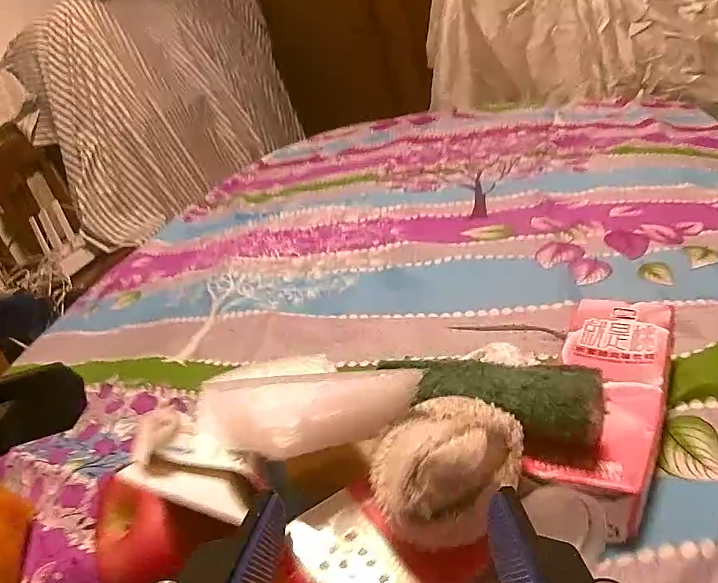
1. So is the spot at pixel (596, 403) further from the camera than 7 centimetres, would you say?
Yes
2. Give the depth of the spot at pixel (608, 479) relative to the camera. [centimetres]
About 14.6 centimetres
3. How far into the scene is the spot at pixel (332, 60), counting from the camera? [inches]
About 91.5 inches
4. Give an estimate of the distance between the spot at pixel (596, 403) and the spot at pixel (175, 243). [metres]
About 0.629 metres
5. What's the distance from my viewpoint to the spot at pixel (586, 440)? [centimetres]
About 15.6 centimetres
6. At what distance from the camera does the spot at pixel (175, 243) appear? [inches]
About 26.2 inches
